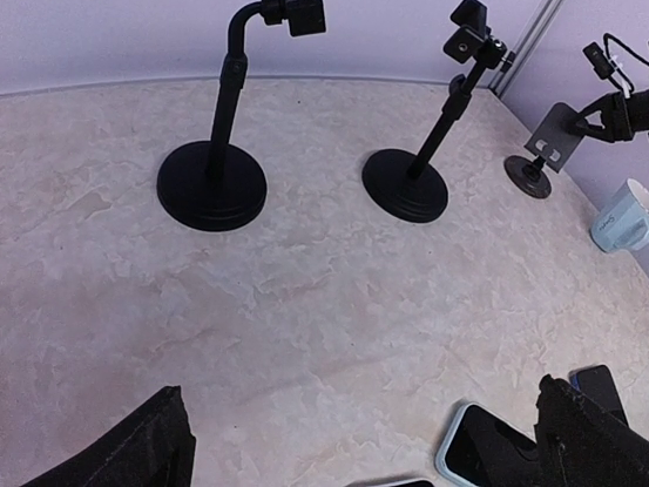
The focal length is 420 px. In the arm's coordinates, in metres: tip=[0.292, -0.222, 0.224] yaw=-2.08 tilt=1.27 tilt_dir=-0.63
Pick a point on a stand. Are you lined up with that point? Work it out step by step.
Stand: pixel (401, 182)
Going straight down, the gripper lands at: (249, 485)
Error right in the image ≈ 0.130 m
Error up in the image ≈ 0.338 m
Image right, in the arm's axes = (cos(yaw), sin(yaw)) = (cos(-2.08), sin(-2.08)) = (-0.487, -0.873)
Image up, in the arm's axes = (-sin(yaw), cos(yaw)) = (0.873, -0.487)
Move = error right × image right + error up × image up = 0.130 × (-0.487, -0.873) + 0.338 × (0.873, -0.487) = (0.232, -0.278) m
New position = tip + move = (0.292, -0.222) + (0.232, -0.278) = (0.524, -0.500) m
Distance to move = √(0.232² + (-0.278)²) = 0.362 m
Lined up (within 0.02 m)? 0.362 ≥ 0.02, so no
